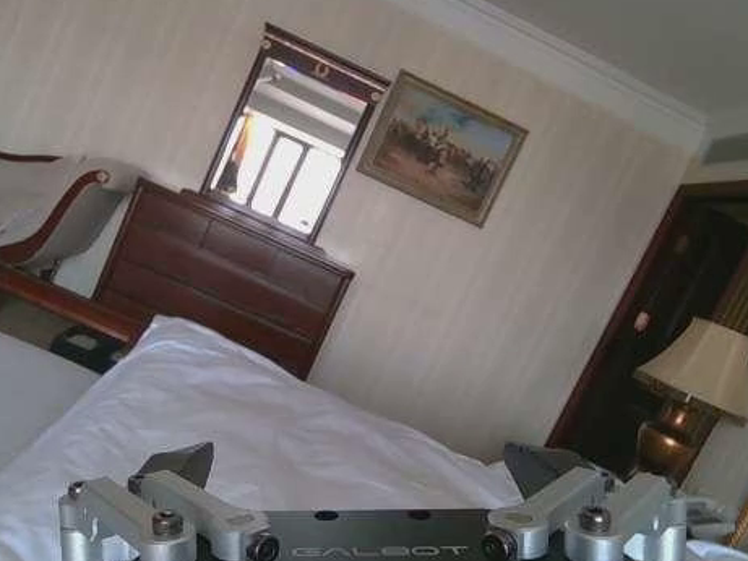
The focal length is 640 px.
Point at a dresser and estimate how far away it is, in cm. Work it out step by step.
Pixel: (190, 258)
Edge pixels: (118, 236), (330, 322)
Apparent span = √((330 − 118)² + (322 − 236)²) = 229 px
Physical span ≈ 113.3 cm
Distance from the camera = focal length × physical span ÷ apparent span = 640 × 113.3 ÷ 229 = 316.6 cm
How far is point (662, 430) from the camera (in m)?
2.550
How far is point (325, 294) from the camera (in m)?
3.236
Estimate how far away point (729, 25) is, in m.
2.688
